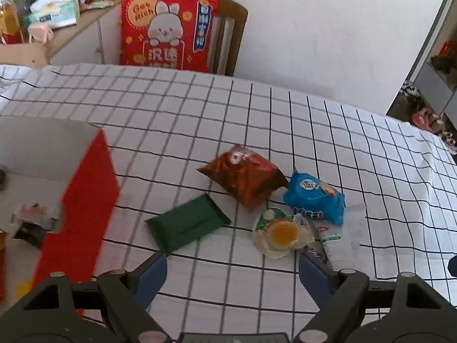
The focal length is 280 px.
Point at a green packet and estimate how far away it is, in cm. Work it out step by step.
Position in the image: (196, 217)
Edges: (154, 239), (218, 207)
Apparent size = √((218 − 154)² + (239 − 207)²) = 72 px
Real size ≈ 8.4 cm
Distance from the camera = focal length × real size ÷ apparent size = 280 × 8.4 ÷ 72 = 32.7 cm
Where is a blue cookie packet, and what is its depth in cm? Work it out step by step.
Position in the image: (310, 196)
Edges: (310, 216), (321, 181)
Apparent size = √((321 − 310)² + (216 − 181)²) = 37 px
Real size ≈ 4.7 cm
Distance from the camera = focal length × real size ÷ apparent size = 280 × 4.7 ÷ 37 = 35.6 cm
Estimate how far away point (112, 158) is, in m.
0.36
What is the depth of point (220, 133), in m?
0.42
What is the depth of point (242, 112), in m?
0.46
